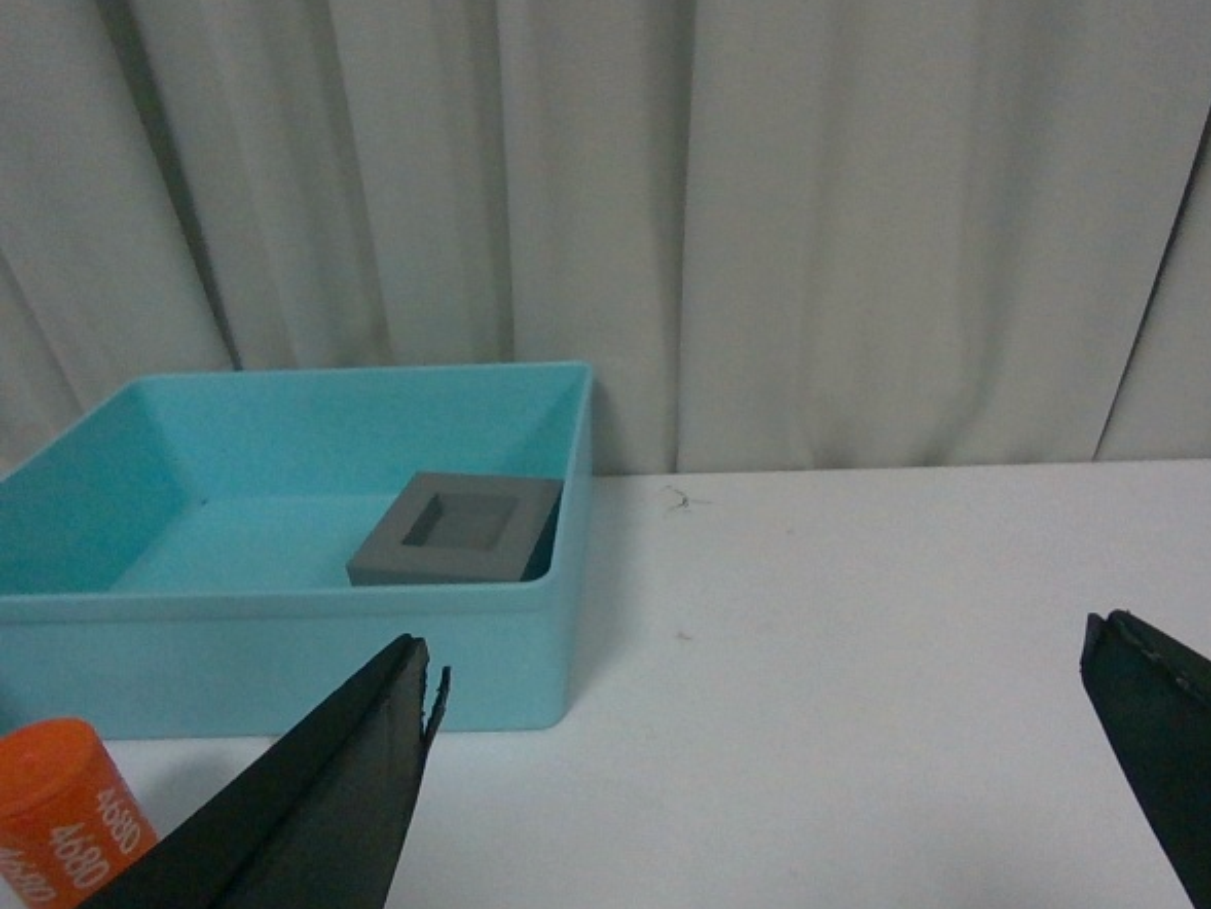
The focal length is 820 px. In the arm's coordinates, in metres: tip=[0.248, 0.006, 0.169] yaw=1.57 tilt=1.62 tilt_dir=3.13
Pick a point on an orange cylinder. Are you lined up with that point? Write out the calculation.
Orange cylinder: at (66, 819)
Where the gripper would land if lowered straight down: below the image
Offset right in the image ~ -0.234 m
Offset up in the image ~ 0.127 m
Image right, in the arm's axes = (cos(yaw), sin(yaw)) = (cos(1.57), sin(1.57)) = (0.001, 1.000)
Image up, in the arm's axes = (-sin(yaw), cos(yaw)) = (-1.000, 0.001)
Move = offset right * image right + offset up * image up = -0.234 * (0.001, 1.000) + 0.127 * (-1.000, 0.001) = (-0.127, -0.234) m
New position = tip + move = (0.248, 0.006) + (-0.127, -0.234) = (0.121, -0.228) m
Distance to move = sqrt((-0.127)**2 + (-0.234)**2) = 0.266 m
Lined up (within 0.02 m)? 0.266 >= 0.02, so no
